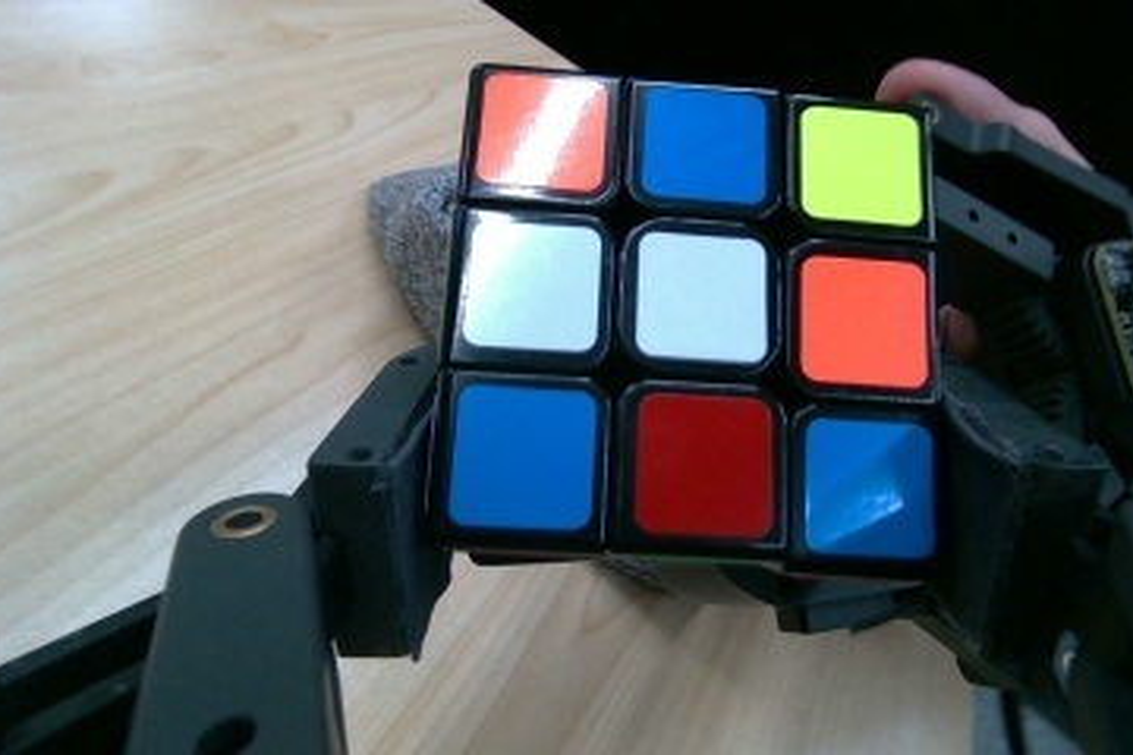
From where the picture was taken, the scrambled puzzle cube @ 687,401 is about 8.5 centimeters away.
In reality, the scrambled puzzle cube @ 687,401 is 6.2 centimeters wide.
